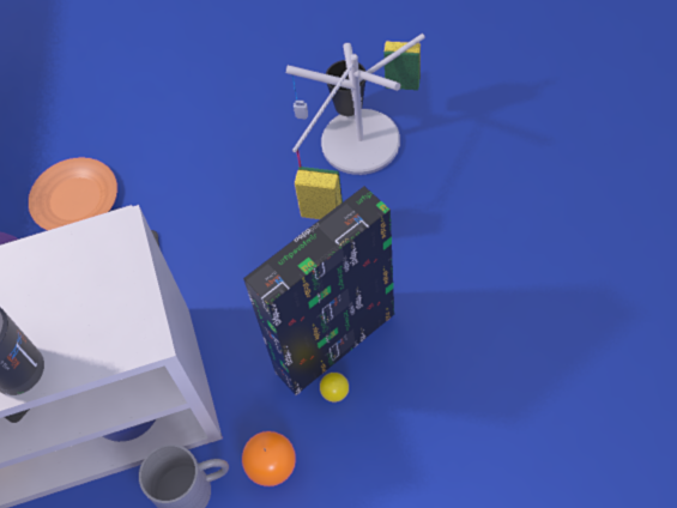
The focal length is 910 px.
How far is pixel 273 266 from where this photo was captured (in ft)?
3.679

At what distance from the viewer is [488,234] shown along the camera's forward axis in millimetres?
1475

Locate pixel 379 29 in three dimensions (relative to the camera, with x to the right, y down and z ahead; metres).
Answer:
(0.076, -0.422, 1.712)

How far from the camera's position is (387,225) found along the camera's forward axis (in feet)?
3.867

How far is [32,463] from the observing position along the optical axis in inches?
51.81

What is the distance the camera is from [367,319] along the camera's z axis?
1.349 metres

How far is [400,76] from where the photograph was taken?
1.476 metres

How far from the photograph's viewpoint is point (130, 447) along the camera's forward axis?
4.325 feet

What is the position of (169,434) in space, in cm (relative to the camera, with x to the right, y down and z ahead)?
(-24.8, 26.4, 132.4)

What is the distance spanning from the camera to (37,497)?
1.307 meters

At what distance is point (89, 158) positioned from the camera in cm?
159.0

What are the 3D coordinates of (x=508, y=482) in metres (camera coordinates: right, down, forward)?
(0.236, 0.317, 1.275)
